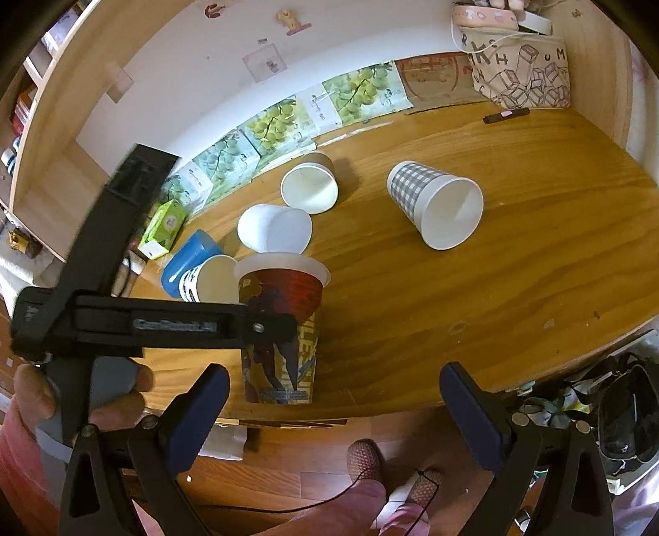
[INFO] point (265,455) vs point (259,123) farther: point (265,455)
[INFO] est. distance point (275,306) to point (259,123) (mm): 490
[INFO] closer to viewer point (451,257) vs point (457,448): point (451,257)
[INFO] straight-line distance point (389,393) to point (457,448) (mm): 742
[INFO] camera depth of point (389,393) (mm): 179
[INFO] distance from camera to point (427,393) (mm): 166
